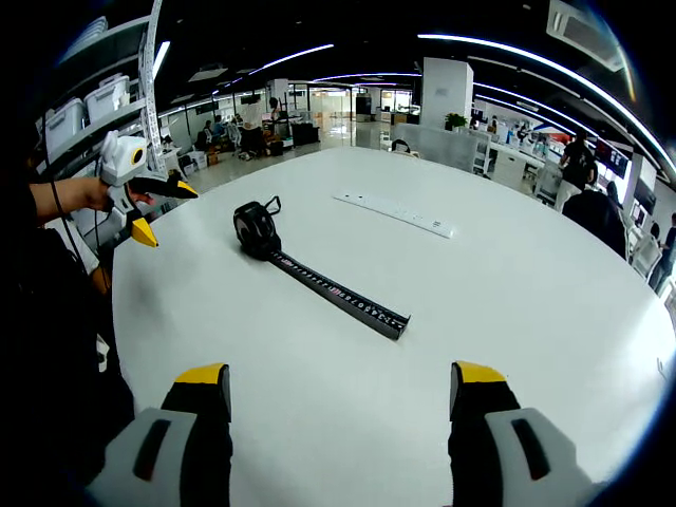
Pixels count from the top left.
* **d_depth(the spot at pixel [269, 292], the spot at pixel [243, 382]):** 0.10 m
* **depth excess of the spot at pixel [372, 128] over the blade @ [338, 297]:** 4.87 m
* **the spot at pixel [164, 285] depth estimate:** 0.31 m
